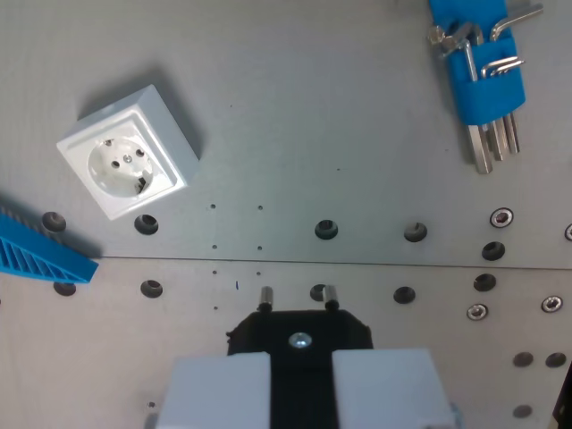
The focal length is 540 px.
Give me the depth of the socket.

14.1 inches

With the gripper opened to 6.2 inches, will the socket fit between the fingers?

yep

